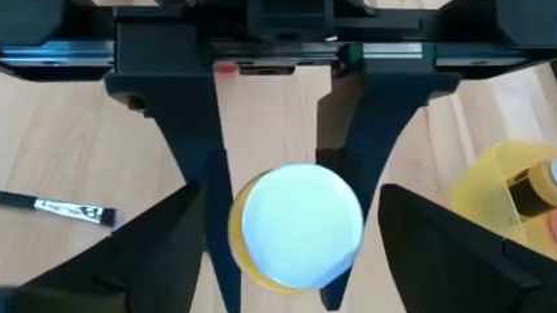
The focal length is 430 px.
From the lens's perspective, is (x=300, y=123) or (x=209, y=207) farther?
(x=300, y=123)

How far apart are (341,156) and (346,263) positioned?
4.3 cm

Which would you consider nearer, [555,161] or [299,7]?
[299,7]

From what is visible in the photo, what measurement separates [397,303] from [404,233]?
0.806ft

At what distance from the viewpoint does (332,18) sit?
11.8cm

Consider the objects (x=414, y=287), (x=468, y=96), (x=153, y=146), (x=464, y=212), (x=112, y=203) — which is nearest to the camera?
(x=414, y=287)

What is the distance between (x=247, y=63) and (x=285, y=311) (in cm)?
20.0

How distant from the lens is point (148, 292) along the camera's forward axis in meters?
0.06

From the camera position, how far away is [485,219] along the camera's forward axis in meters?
0.33

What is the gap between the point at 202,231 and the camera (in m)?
0.10

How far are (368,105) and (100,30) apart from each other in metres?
0.08

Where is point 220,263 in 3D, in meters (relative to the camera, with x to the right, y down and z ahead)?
(-0.017, 0.032, 0.129)

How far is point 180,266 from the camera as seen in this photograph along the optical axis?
0.261ft

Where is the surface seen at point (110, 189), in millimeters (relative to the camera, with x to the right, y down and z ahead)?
(-114, 22, 286)

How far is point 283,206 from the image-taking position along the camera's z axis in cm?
9.6

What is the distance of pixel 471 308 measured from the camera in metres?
0.07

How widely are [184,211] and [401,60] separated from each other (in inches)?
3.10

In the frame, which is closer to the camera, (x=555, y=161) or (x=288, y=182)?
(x=288, y=182)

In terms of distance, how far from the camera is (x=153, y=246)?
70 mm

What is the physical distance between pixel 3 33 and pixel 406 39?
11.4 centimetres

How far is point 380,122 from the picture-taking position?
0.414 ft

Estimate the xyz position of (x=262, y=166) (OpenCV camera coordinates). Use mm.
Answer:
(-13, 8, 331)

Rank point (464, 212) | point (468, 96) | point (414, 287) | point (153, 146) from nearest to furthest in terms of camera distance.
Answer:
1. point (414, 287)
2. point (153, 146)
3. point (464, 212)
4. point (468, 96)
